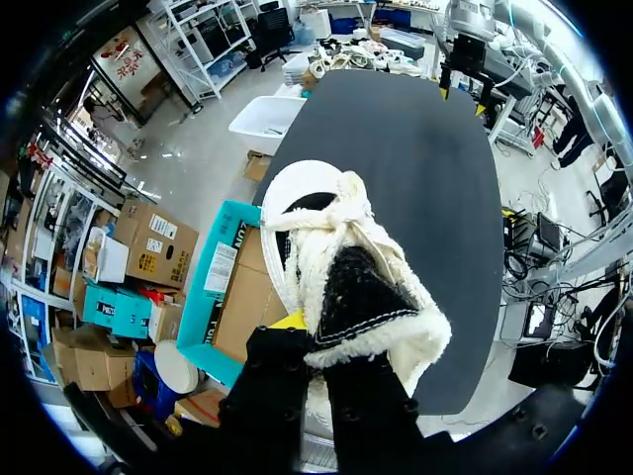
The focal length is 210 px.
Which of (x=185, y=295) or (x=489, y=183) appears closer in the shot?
(x=489, y=183)

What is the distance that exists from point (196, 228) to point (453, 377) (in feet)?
6.062

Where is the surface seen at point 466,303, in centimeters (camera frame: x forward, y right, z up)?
(37.1, 33.7, -16.0)

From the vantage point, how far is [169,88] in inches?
103.83

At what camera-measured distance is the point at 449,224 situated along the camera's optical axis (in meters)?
0.441

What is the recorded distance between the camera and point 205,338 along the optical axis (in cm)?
40.1

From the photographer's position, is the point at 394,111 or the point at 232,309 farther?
the point at 394,111

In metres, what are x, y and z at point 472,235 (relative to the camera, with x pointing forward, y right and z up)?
(0.418, 0.382, -0.005)

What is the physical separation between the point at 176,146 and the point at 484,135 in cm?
295.9

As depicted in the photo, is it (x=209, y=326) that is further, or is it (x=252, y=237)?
(x=252, y=237)

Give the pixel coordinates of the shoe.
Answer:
(346,257)

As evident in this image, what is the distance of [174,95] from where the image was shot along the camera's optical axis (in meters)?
2.831

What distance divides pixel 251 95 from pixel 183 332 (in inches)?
104.66

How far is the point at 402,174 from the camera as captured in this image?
509mm

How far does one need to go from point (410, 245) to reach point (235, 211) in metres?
0.398

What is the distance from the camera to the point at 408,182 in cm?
49.9

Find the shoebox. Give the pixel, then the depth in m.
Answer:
(213, 286), 0.412 m

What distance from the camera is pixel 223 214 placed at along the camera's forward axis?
1.329ft

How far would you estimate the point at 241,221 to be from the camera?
0.474m
